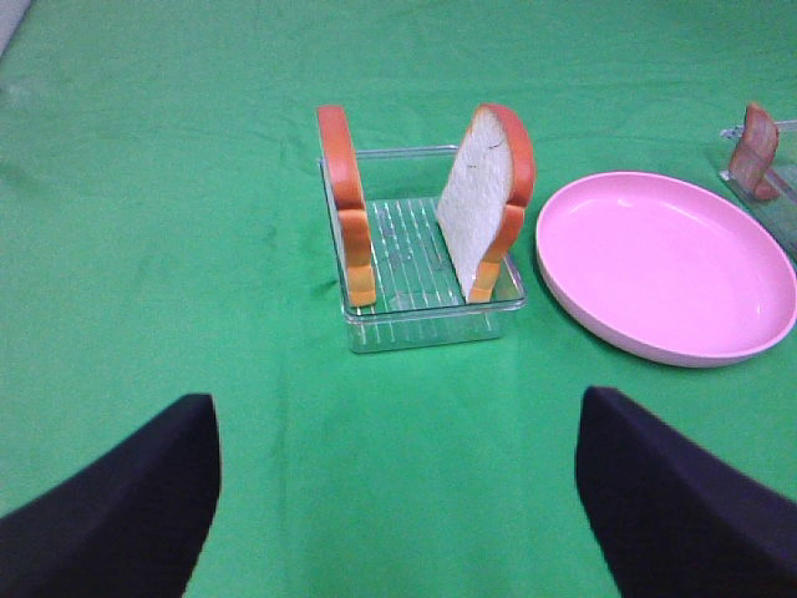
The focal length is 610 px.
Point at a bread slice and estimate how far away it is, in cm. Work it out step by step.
Pixel: (486, 198)
Edge pixels: (457, 278), (516, 115)
Size in pixels = sqrt((516 - 457)^2 + (278 - 115)^2) = 173 px
True size ≈ 13.7 cm
Distance from the camera = focal length * true size / size in pixels = 610 * 13.7 / 173 = 48.3 cm
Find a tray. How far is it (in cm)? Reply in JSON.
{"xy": [419, 310], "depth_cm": 42.4}
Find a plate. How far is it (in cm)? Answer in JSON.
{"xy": [663, 268], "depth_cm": 53.3}
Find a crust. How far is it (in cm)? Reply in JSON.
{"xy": [524, 168], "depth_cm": 41.2}
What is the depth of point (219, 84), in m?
0.688
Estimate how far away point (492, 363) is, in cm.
45.7
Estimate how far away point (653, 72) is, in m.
0.780
